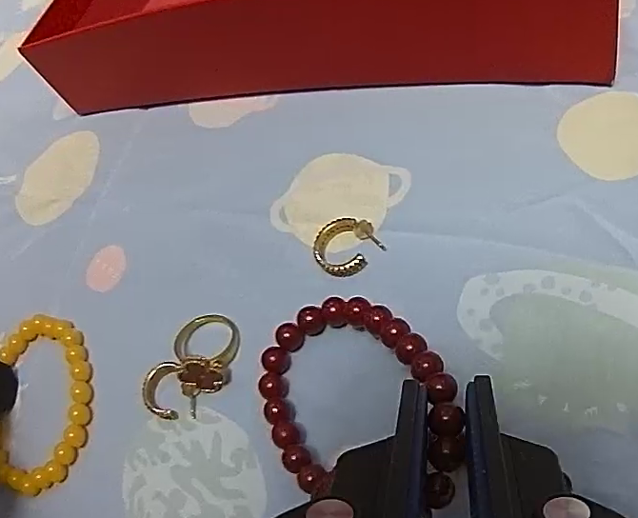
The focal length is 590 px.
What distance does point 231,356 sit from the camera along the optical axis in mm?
172

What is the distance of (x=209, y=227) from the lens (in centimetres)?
19.9

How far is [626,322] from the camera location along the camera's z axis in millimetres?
132

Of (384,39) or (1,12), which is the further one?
(1,12)

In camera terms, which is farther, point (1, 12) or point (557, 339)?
point (1, 12)

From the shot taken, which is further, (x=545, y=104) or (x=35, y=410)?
(x=35, y=410)

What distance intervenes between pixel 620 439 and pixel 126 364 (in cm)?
14.9

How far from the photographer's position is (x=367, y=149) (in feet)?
0.62

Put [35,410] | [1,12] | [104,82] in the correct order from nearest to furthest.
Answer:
[35,410] < [104,82] < [1,12]

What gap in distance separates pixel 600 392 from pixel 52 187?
0.771 ft

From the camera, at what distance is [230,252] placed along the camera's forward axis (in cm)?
19.0

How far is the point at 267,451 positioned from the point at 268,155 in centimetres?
10.1

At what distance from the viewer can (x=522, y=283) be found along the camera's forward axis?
0.15 m

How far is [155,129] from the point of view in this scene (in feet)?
0.78

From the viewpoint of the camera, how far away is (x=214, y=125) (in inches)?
8.81

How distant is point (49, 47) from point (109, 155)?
55mm

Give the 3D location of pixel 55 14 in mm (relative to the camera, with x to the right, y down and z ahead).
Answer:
(-130, -111, 243)

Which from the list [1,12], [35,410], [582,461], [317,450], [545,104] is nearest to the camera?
[582,461]

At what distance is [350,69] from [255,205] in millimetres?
56

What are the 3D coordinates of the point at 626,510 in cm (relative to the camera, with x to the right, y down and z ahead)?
(6.7, 5.8, 11.2)

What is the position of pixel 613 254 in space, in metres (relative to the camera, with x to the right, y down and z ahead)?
(0.077, -0.001, 0.141)

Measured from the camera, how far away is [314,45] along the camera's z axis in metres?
0.19

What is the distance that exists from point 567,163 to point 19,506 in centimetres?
21.6
